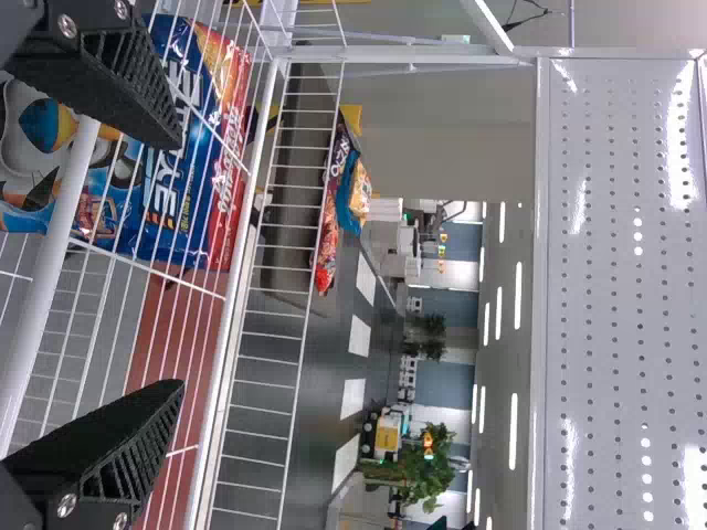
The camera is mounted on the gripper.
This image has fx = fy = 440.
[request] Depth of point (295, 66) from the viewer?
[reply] Around 1262 mm
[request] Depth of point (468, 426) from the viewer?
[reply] Around 8365 mm
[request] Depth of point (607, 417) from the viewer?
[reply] Around 419 mm
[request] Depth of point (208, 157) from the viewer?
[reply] Around 486 mm
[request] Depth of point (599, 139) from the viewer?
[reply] Around 489 mm
